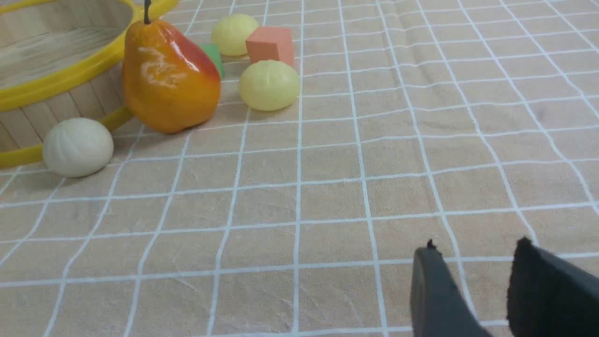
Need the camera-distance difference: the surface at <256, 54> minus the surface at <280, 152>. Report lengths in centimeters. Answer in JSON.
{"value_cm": 8.2}
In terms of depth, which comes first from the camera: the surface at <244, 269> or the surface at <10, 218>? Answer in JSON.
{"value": "surface at <244, 269>"}
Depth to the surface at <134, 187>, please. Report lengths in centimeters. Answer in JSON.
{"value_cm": 33.5}
